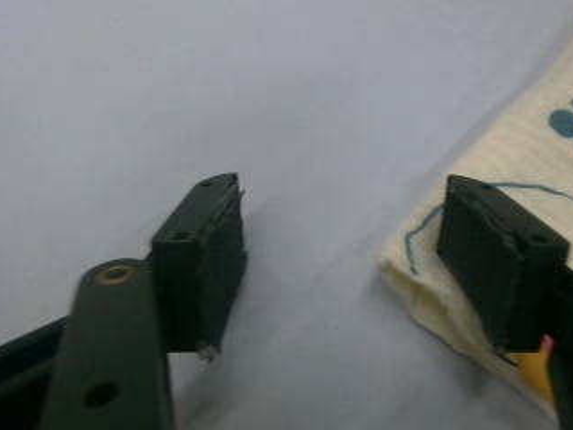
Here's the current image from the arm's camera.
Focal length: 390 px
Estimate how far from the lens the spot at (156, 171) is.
It's roughly 12.4 cm from the lens.
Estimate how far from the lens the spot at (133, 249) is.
It's roughly 11.2 cm from the lens.
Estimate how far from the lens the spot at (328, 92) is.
It's roughly 13.8 cm from the lens.
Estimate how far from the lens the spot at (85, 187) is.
It's roughly 12.1 cm from the lens.
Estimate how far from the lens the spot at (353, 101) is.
It's roughly 13.5 cm from the lens.
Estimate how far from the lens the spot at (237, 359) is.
It's roughly 9.7 cm from the lens.
